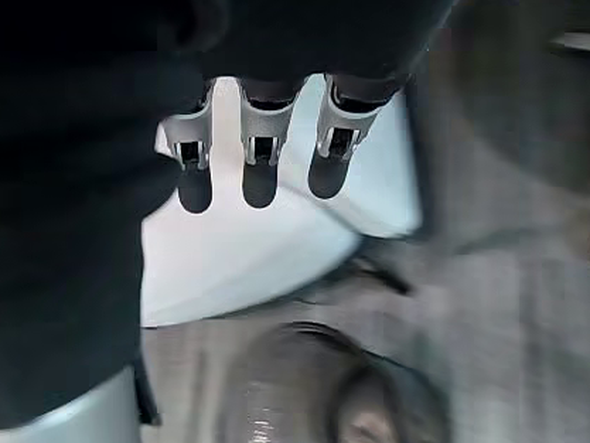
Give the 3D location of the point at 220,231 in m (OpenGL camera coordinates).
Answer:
(-0.084, -0.011, -0.467)

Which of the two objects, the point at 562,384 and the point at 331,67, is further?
the point at 562,384

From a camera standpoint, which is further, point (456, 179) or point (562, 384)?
point (456, 179)

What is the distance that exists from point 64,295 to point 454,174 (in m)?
0.723

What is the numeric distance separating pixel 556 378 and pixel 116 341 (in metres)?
0.631

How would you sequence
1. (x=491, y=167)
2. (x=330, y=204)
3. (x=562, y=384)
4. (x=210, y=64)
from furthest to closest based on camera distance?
(x=491, y=167) → (x=562, y=384) → (x=330, y=204) → (x=210, y=64)

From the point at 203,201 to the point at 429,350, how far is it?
0.582 m

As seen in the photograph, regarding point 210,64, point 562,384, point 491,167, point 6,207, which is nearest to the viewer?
point 6,207

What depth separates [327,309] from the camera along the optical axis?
30.23 inches

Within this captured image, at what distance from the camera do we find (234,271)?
49.2cm

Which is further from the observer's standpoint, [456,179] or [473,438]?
[456,179]

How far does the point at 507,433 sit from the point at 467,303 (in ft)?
0.548

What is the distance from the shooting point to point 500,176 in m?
0.675

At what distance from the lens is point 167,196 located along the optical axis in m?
0.066

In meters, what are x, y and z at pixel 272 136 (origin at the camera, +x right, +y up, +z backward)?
(-0.007, 0.027, -0.135)

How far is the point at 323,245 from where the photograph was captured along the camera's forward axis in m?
0.525

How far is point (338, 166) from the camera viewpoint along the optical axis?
155 mm

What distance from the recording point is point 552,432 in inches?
21.59

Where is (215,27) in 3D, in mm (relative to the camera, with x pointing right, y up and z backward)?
(-11, 26, -56)

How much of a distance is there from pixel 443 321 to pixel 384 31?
25.39 inches

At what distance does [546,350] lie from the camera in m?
0.580

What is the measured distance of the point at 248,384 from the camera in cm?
61.7

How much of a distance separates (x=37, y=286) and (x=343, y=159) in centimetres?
11.7
